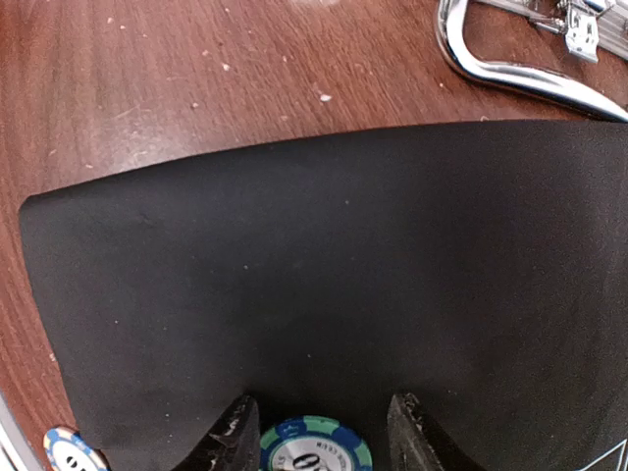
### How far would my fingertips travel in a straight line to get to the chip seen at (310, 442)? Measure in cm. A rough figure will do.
1cm.

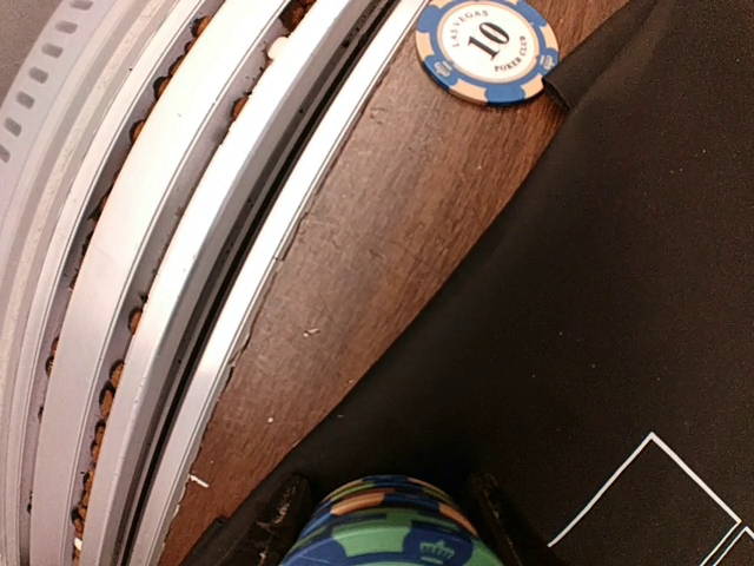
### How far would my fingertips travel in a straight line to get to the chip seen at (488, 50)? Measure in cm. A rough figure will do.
12cm.

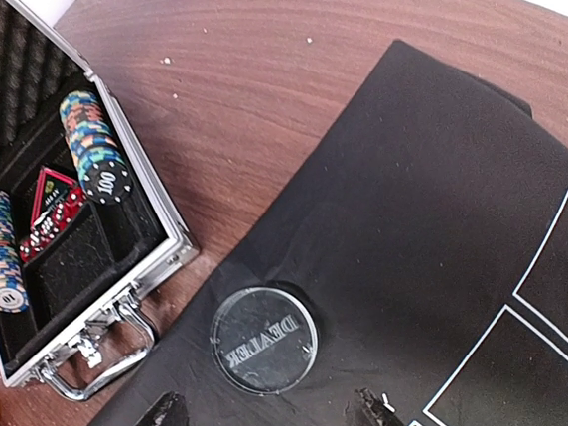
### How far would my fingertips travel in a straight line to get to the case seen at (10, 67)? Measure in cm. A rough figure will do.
32cm.

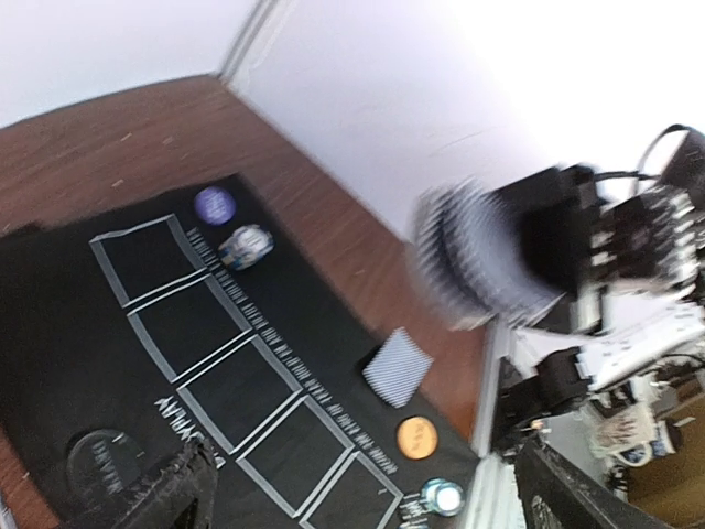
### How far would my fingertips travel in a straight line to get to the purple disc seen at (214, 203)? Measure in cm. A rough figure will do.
38cm.

